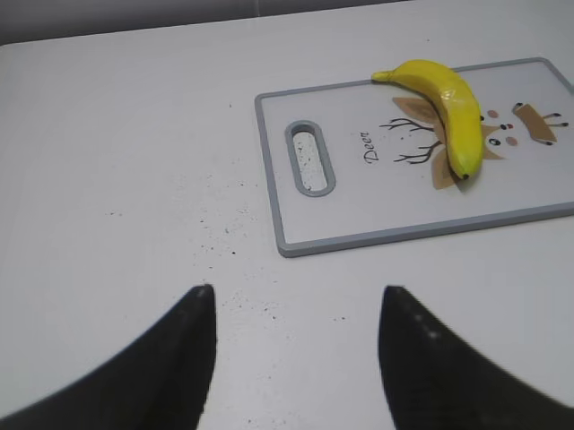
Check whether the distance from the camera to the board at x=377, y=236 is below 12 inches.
No
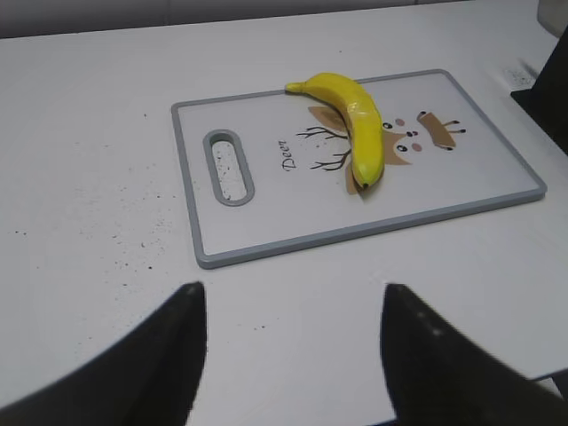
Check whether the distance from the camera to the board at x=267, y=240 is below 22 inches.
Yes
